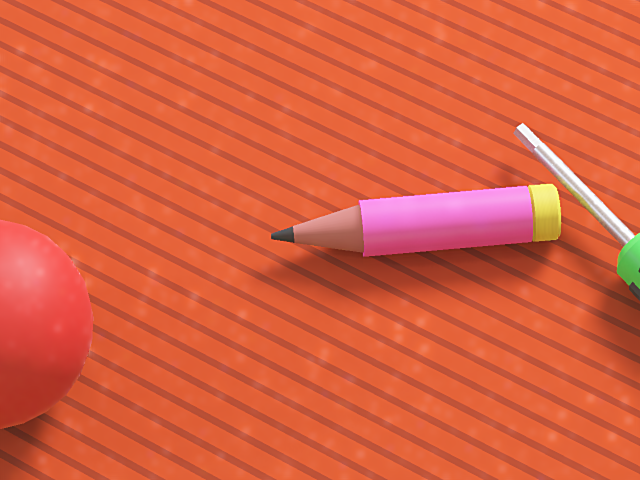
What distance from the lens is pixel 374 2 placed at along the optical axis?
76.1 cm

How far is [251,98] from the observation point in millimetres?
740

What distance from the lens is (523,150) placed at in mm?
728

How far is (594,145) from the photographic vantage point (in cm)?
72.9

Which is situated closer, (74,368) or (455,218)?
(74,368)

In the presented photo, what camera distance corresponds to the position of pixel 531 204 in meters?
0.70

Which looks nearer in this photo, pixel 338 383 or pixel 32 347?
pixel 32 347

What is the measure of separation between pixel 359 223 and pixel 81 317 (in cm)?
9.8

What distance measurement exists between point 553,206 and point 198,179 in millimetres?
117

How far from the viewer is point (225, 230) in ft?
2.34

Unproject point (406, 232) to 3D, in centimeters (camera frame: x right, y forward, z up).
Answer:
(2.7, 69.4, 0.2)

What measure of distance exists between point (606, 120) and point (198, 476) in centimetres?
18.5

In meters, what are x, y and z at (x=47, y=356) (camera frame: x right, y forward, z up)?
(-0.079, 0.639, -0.034)

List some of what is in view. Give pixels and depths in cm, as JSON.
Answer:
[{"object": "marker", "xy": [436, 222], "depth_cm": 69.4}]

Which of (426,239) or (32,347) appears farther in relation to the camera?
(426,239)

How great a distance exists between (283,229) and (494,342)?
76 mm

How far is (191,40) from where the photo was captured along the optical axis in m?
0.75

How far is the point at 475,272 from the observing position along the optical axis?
2.307ft
